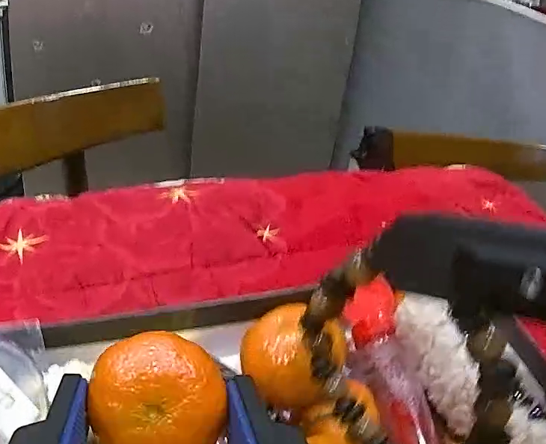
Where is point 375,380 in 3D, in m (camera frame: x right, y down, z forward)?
(0.048, 0.068, 0.193)

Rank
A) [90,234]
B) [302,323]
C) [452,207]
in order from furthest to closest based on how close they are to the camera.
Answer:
1. [452,207]
2. [90,234]
3. [302,323]

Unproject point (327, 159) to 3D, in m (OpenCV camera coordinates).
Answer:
(0.170, -0.189, 1.394)

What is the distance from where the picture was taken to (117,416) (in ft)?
0.324

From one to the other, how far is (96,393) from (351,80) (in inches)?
53.07

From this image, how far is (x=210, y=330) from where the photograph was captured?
0.682ft

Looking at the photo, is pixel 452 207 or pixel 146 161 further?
pixel 146 161

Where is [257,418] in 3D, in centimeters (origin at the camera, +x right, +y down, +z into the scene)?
(-0.2, 4.4, 9.8)

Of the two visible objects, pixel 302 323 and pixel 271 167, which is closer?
pixel 302 323

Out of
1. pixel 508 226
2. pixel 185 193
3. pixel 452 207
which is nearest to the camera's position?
pixel 508 226

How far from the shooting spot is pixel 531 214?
0.461 meters

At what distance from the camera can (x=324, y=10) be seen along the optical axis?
1130 mm

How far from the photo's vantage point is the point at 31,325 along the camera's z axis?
16.5cm

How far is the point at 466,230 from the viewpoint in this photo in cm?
9.6

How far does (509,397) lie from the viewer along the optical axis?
9.4 cm

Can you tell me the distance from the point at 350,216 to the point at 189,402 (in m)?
0.283

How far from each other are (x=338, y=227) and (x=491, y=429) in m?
0.262

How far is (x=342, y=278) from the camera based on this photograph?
0.439 feet

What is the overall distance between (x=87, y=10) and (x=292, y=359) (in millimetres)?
959

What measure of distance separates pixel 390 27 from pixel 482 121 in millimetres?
374

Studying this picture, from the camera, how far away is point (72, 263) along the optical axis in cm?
26.2

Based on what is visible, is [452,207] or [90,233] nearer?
[90,233]

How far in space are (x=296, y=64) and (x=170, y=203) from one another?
946 mm
